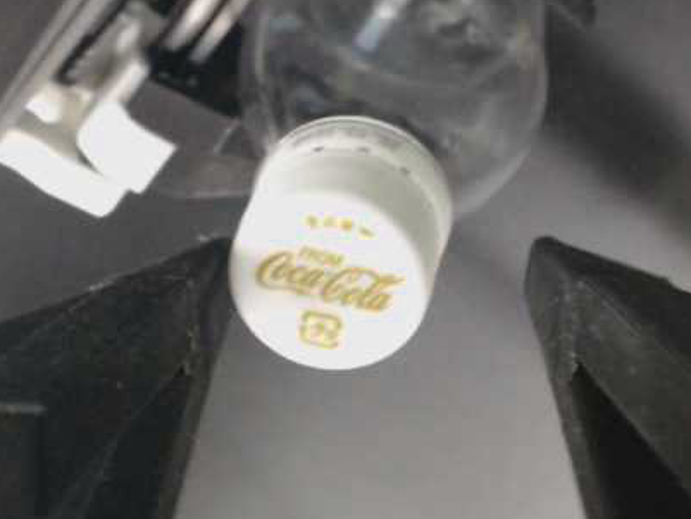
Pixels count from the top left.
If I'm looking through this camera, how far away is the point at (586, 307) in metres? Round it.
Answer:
0.13m.
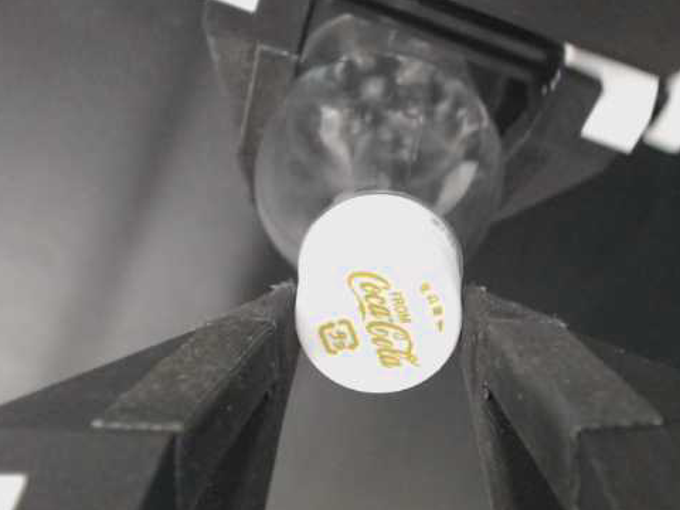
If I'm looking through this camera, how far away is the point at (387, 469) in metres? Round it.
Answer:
0.41m.
